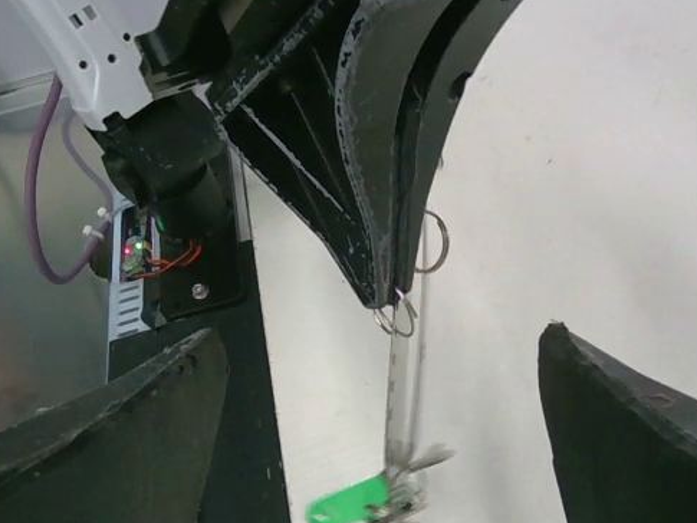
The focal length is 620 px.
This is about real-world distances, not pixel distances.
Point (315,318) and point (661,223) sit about 28.7 centimeters from each other.
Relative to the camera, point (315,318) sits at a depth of 48.9 centimeters.
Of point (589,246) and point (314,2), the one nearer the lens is point (314,2).
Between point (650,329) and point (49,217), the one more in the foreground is point (650,329).
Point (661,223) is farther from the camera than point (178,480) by 36.6 centimeters.
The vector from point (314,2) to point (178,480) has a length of 9.6 centimeters.
